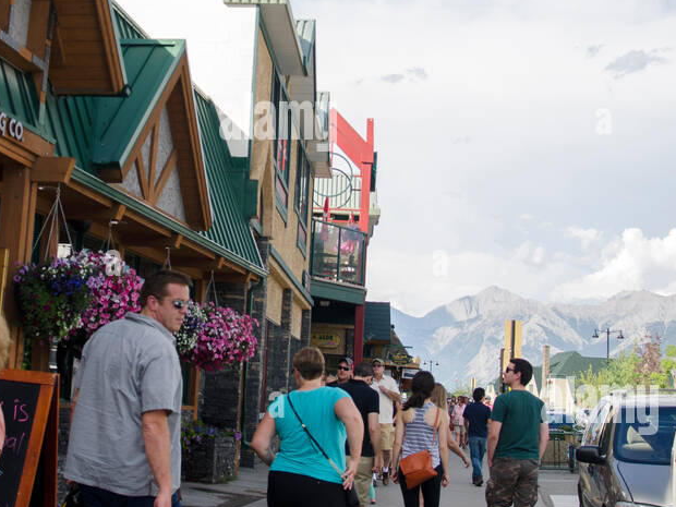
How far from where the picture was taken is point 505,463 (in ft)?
35.0

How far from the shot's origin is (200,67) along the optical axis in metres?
23.2

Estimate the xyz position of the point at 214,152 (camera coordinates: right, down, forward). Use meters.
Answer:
(-2.35, -1.92, 20.30)

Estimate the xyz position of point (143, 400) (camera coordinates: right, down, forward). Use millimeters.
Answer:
(-939, 705, 5221)

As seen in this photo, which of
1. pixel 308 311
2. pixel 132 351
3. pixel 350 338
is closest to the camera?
pixel 132 351

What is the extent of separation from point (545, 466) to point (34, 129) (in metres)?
27.6

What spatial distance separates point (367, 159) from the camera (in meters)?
56.9

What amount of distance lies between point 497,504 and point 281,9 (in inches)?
622

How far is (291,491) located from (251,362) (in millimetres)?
15728

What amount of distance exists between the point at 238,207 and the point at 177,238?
250 inches

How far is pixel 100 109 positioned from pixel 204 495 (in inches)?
228

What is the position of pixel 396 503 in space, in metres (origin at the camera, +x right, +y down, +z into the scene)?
(0.91, 3.97, 17.70)

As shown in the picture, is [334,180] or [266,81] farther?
[334,180]

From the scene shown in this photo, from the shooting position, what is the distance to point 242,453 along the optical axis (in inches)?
859

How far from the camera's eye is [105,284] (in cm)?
1039

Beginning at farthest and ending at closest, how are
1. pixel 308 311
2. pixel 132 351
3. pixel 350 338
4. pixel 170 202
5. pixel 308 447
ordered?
pixel 350 338 → pixel 308 311 → pixel 170 202 → pixel 308 447 → pixel 132 351

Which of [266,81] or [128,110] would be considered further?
[266,81]

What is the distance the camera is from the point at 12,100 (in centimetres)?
981

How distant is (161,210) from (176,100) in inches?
58.5

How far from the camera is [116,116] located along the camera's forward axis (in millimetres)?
12408

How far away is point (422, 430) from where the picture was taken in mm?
10501

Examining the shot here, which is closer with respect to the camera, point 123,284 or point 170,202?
point 123,284

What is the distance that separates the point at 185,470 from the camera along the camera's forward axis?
16922 mm
